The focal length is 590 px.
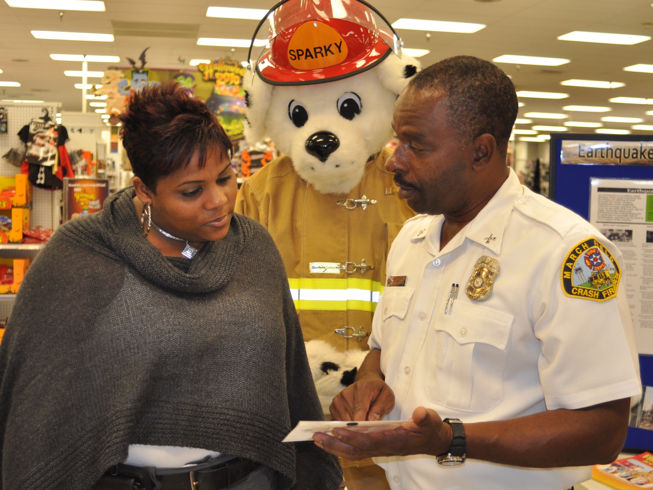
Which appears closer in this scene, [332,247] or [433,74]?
[433,74]

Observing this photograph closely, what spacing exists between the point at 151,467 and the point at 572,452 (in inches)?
37.5

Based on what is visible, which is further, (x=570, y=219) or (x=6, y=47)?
(x=6, y=47)

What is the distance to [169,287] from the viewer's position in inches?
59.1

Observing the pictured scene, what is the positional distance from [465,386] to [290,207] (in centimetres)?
130

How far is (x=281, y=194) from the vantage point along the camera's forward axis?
248 cm

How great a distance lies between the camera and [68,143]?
239 inches

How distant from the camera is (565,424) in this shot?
46.1 inches

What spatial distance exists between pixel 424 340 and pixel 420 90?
1.98ft

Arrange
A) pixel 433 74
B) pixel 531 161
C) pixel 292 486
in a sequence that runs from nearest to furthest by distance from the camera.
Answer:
1. pixel 433 74
2. pixel 292 486
3. pixel 531 161

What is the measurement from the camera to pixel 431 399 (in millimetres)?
1376

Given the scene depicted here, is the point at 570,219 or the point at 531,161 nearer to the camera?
the point at 570,219

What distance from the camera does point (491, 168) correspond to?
1.43 meters

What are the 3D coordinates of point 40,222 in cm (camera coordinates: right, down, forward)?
(-289, -23, 600)

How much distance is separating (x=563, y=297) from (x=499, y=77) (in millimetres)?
551

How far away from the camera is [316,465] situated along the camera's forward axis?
6.08 ft

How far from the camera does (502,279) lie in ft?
4.32

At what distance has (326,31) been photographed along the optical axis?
91.5 inches

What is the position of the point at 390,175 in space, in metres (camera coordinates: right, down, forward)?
(0.27, -0.29, 2.45)

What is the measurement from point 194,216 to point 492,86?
0.80 m

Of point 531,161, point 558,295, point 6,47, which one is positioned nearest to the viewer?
point 558,295

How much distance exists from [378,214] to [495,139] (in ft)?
3.38

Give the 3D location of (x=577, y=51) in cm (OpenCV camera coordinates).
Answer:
(452, -348, 1066)
